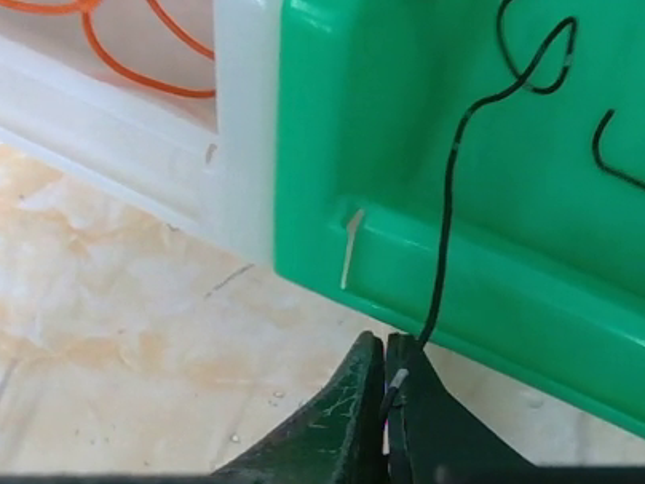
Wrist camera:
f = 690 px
Give me the range from the camera to the spot at 530,245. Answer in mm.
157

Tell me the distance between the camera and the spot at 368,277. Answer in mm.
126

The spot at 363,388 — depth? Answer in mm.
106

Depth estimate for the spot at 165,328, please. Answer in mm.
182

How far is the spot at 371,393 from where the picture was taken? Answer in mm.
106

Estimate the distance that separates the spot at 578,278 and the spot at 368,277. Answer in mm.
38

does the spot at 578,278 exceed 50 millimetres in distance from the camera
(Y/N)
Y

What distance is there between the spot at 530,245 and the spot at 273,293? Answer in mm.
64

